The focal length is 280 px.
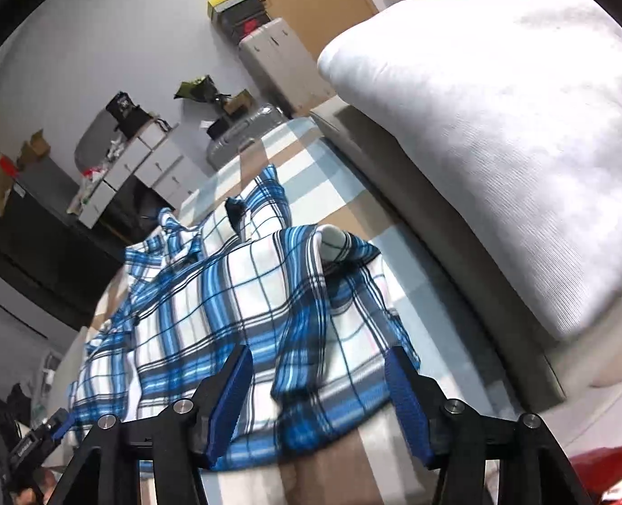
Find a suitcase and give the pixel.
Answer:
(239, 132)

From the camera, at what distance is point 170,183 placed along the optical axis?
1.51 metres

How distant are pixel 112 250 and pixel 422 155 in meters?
2.16

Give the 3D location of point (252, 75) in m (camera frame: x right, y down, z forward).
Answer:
(-0.386, -1.176, 1.536)

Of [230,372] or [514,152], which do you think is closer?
[514,152]

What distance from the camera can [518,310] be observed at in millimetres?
97

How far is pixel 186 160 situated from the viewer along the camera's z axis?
146.1 cm

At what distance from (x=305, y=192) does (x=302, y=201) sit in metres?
0.01

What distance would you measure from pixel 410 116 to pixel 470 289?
9.8 cm

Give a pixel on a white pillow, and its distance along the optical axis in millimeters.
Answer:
[514,137], 70 millimeters

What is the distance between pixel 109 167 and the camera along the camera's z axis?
1324mm

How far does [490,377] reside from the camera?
0.12 metres

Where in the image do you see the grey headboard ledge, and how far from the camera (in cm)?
[401, 200], 19.1 cm

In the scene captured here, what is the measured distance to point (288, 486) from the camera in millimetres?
129

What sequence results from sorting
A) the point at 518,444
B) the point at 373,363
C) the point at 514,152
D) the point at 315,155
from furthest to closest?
1. the point at 315,155
2. the point at 373,363
3. the point at 514,152
4. the point at 518,444

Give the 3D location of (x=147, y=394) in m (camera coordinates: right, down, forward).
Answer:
(-0.169, 0.139, 0.219)

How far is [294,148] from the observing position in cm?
42.5

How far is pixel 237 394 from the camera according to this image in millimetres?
91

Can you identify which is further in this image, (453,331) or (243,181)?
(243,181)

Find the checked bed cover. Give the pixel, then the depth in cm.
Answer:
(347, 209), 26.4 cm

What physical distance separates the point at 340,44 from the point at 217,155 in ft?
4.09
